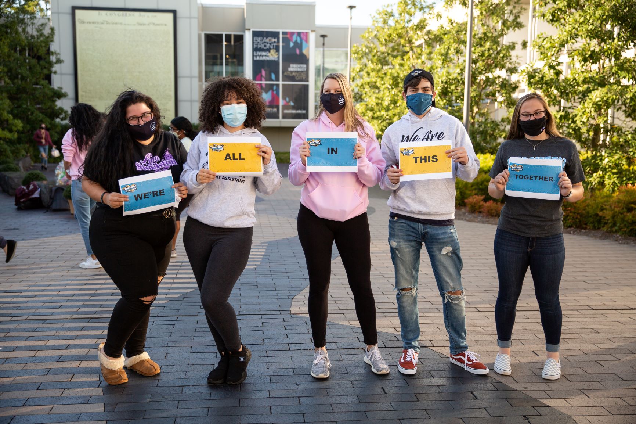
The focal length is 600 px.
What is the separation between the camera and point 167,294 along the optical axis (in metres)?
6.89

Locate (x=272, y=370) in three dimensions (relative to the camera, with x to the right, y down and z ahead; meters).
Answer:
(-0.36, 1.23, 4.65)

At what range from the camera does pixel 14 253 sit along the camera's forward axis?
9.30 metres

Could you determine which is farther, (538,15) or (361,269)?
(538,15)

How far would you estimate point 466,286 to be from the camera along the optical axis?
7340 mm

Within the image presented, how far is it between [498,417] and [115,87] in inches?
1341

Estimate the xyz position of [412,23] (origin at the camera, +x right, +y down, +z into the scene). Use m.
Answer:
(3.29, -6.56, 20.84)

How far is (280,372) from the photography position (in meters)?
4.60

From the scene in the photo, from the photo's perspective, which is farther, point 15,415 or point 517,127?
point 517,127

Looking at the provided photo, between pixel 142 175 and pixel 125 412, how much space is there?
5.11 feet

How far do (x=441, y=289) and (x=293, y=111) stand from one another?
35.8 m

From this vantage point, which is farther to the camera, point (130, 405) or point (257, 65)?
point (257, 65)

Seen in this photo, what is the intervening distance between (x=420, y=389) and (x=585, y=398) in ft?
3.69

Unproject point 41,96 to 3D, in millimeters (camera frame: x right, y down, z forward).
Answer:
(-13808, -5771, 29859)

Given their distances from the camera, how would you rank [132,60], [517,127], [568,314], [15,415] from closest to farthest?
[15,415]
[517,127]
[568,314]
[132,60]

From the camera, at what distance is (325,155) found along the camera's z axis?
4.24 m

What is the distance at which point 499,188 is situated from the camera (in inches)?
175

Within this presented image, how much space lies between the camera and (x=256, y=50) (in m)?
38.2

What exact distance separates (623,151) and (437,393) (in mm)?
9682

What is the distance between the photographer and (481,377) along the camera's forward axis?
4500mm

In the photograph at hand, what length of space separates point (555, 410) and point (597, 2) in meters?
9.99

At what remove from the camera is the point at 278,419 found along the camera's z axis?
12.5ft

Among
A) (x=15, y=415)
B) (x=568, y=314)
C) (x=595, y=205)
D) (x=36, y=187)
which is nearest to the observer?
(x=15, y=415)
